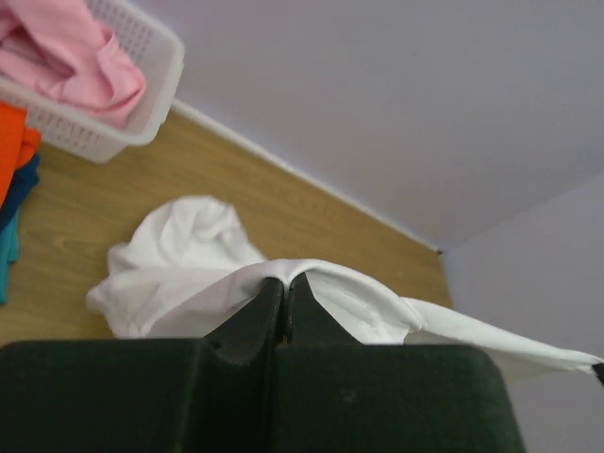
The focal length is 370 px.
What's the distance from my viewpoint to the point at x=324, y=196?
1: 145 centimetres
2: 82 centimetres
2
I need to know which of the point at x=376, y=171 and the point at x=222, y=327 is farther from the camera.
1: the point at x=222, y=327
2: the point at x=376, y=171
2
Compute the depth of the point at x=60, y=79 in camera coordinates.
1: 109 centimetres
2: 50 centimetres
2
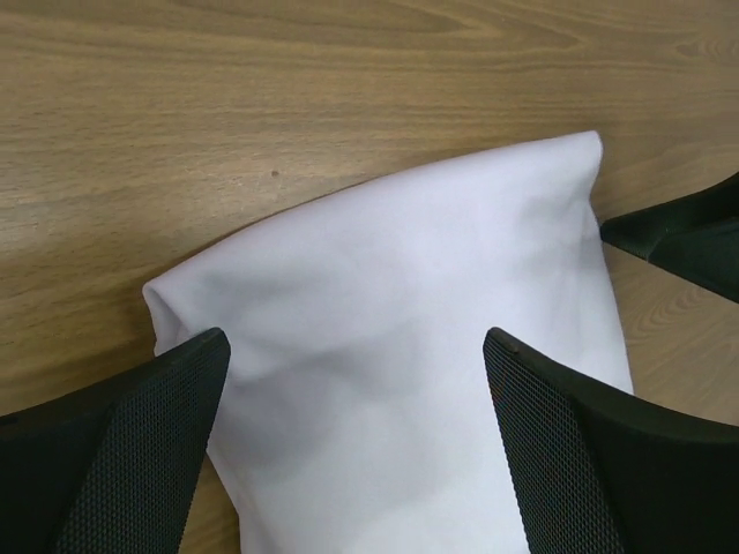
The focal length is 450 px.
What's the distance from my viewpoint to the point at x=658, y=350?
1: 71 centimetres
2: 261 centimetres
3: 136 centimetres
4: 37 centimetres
4
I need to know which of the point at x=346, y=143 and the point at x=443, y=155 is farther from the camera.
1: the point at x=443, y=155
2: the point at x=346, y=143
1
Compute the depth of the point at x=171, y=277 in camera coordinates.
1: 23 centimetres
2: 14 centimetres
2
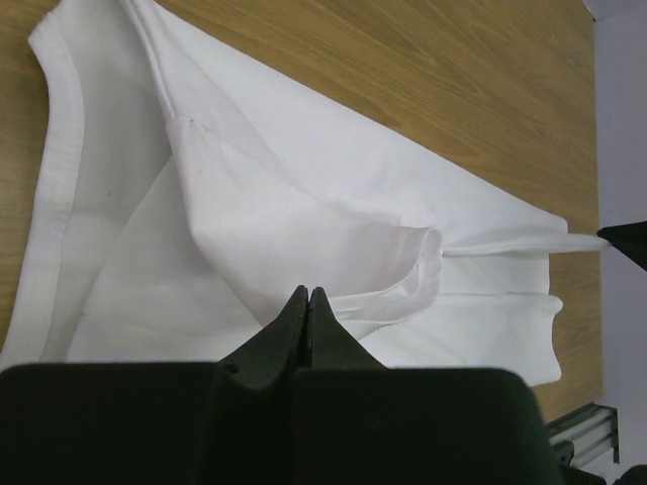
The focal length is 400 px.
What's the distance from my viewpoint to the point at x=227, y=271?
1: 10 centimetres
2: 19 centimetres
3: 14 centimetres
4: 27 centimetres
2
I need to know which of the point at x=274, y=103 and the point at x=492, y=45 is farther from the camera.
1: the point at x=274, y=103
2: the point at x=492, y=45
2
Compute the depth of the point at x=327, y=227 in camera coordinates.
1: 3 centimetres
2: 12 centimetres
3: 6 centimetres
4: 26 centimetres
4
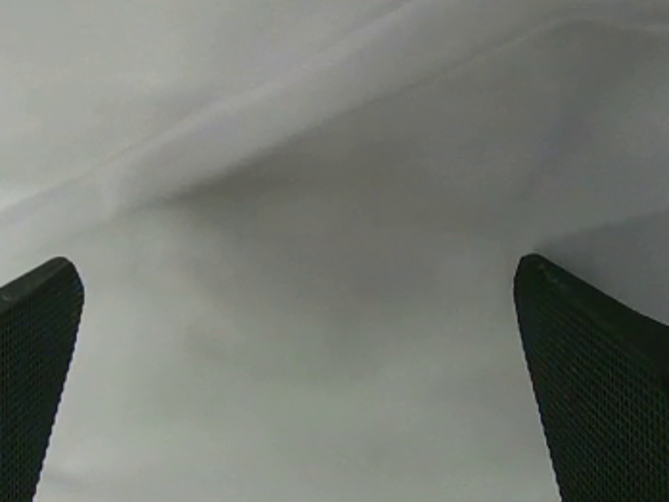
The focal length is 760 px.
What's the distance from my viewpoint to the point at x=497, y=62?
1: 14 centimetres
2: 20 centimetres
1
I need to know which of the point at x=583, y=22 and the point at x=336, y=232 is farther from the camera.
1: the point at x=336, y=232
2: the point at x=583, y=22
1
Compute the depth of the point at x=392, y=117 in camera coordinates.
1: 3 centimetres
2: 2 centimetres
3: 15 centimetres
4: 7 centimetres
3
